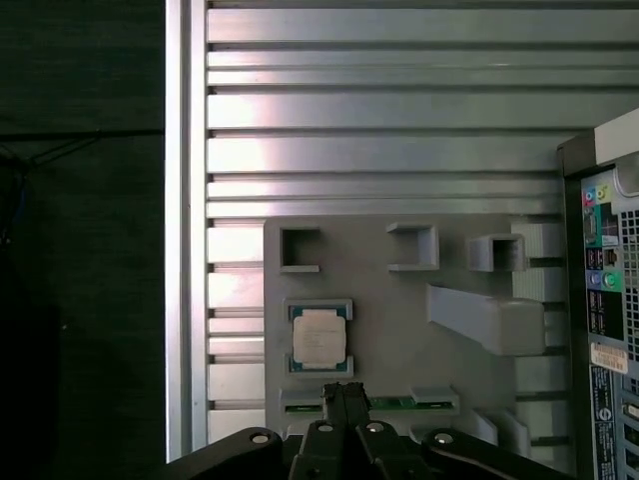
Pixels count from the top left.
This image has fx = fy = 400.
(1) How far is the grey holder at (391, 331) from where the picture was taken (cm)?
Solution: Maybe 34.3 cm.
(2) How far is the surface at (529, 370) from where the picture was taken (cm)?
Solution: Maybe 35.0 cm.
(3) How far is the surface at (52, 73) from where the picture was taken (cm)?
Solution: Maybe 121.9 cm.
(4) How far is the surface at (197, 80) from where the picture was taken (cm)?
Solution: Maybe 35.5 cm.
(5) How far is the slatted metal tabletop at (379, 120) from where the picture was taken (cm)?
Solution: Maybe 35.7 cm.
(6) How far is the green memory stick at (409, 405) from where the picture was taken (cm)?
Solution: Maybe 32.3 cm.
